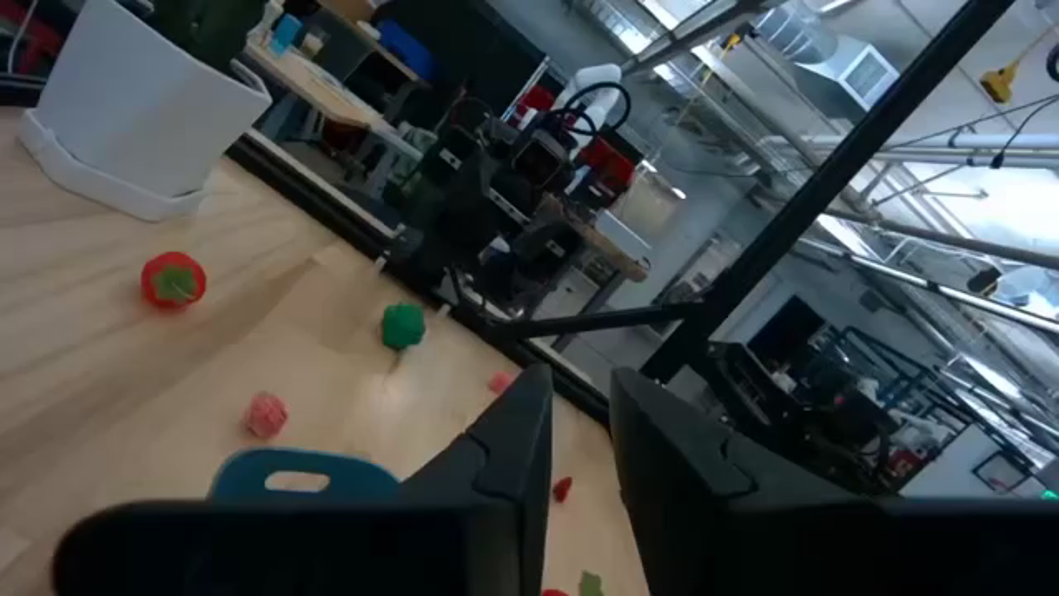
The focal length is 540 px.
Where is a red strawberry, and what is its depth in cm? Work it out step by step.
Position in the image: (171, 275)
Edge pixels: (173, 252), (173, 308)
Apparent size = 308 − 252 = 56 px
Actual size ≈ 4.0 cm
Distance = focal length × actual size ÷ apparent size = 540 × 4.0 ÷ 56 = 38.6 cm
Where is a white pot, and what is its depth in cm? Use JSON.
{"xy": [134, 124], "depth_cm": 40.4}
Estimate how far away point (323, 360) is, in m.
0.459
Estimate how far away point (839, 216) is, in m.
4.779
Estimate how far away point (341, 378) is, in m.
0.455
